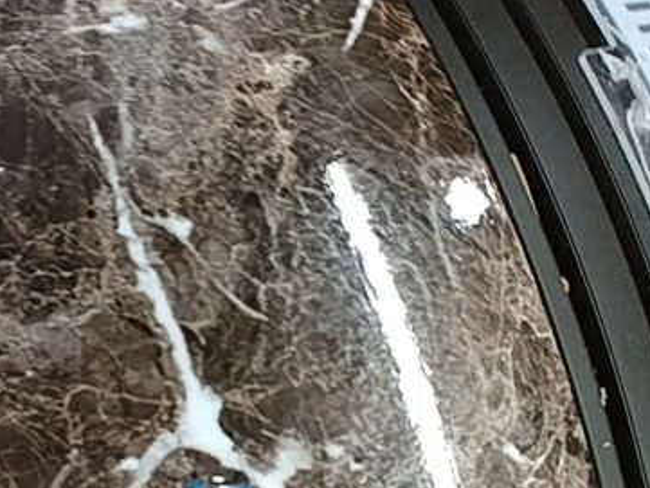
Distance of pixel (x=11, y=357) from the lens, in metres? roughly 0.158 metres
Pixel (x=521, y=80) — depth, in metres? roughly 0.213 metres
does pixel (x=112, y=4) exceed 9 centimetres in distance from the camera yes
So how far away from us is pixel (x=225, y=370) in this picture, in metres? roughly 0.168 metres
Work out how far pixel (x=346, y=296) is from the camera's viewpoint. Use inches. roughly 7.1 inches
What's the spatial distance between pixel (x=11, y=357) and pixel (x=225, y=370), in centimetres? roughly 6.3 centimetres
